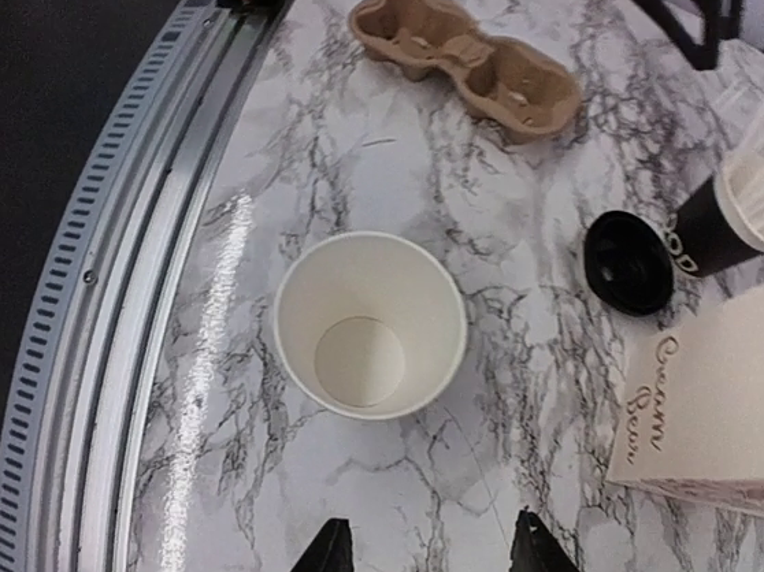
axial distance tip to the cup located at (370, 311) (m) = 0.213
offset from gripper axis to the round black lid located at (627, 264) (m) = right: 0.164, down: 0.044
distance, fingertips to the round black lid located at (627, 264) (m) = 0.325
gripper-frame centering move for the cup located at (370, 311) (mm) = left: 37, down: 52
